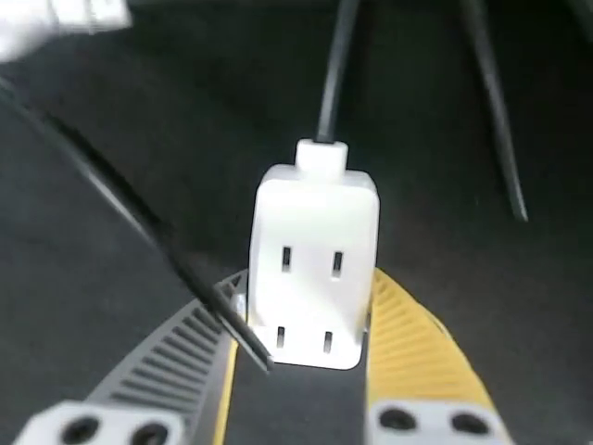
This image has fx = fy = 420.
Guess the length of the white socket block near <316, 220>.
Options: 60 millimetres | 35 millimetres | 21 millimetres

60 millimetres

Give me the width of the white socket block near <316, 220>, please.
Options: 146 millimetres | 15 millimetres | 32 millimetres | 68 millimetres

32 millimetres

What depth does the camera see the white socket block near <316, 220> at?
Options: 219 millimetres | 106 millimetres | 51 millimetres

106 millimetres

